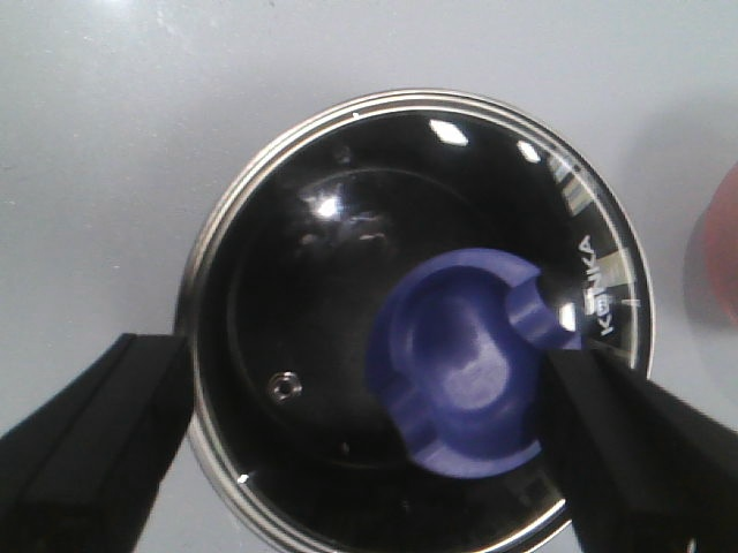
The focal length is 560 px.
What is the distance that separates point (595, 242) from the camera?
22.4 cm

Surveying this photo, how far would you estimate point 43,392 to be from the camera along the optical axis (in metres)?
0.262

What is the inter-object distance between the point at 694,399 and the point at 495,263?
0.777ft

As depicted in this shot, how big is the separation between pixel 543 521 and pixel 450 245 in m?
0.129

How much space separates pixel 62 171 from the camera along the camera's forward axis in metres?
0.266

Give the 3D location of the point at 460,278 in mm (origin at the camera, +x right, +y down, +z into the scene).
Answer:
(25, 7, 153)

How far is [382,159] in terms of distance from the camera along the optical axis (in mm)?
264

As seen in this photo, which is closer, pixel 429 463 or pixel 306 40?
pixel 429 463

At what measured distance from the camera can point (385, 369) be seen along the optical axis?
153 mm

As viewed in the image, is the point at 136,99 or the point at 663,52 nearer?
the point at 136,99

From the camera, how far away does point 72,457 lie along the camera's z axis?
2.92 inches

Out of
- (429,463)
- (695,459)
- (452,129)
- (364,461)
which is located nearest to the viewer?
(695,459)

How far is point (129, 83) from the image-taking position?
271 mm

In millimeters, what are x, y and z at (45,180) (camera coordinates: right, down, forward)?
(-150, -33, 264)

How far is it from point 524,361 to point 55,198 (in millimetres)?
224

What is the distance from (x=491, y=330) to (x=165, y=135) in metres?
0.194

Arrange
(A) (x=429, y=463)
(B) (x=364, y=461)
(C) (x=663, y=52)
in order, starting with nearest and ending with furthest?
(A) (x=429, y=463) → (B) (x=364, y=461) → (C) (x=663, y=52)

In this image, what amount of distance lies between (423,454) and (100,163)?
0.683 ft

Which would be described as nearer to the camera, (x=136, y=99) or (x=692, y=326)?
(x=136, y=99)

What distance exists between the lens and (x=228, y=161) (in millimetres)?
278

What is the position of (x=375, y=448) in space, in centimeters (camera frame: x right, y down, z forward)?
(0.3, 9.4, 27.0)

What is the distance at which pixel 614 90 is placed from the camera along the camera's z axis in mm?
314

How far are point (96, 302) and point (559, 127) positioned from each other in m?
0.251
